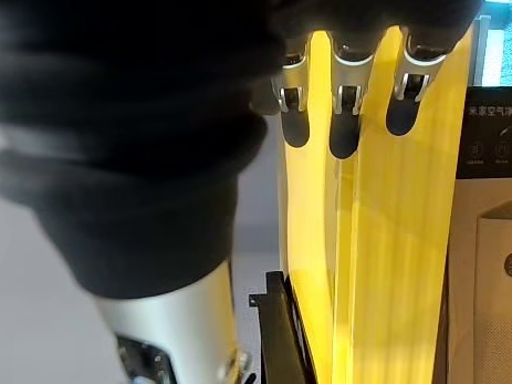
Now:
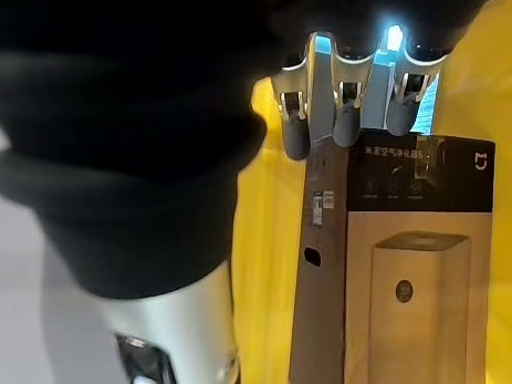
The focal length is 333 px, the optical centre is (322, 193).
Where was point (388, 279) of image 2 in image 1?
[496, 252]
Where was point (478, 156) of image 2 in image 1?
out of view
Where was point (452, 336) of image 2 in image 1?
out of view
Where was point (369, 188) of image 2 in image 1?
[475, 153]
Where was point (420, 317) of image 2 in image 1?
out of view
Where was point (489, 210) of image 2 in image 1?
out of view
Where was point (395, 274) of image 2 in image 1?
[503, 247]
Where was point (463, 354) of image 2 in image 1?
out of view
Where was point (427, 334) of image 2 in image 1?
out of view
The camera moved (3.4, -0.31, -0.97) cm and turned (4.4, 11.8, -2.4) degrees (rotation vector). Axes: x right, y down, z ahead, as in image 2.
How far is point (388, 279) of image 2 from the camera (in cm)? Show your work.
Match in image 1: (496, 252)
Lens distortion: small
With the camera's turn undone = (496, 252) rotated by (-4.4, -11.8, 2.4) degrees = (415, 279)
Shift in x = 415 − 388 = 27 px
Pixels from centre = 415 − 322 = 93 px
Depth = (focal length × move right − pixels from centre × move ahead) / shift = (333 × 3.4 − 93 × (-0.97)) / 27 = (1132.2 − (-90.21)) / 27 = 1222.41 / 27 = 45.3 cm
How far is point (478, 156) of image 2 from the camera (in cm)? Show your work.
Match in image 1: out of view, so can't triangulate
Depth by eye ≈ 50.8 cm
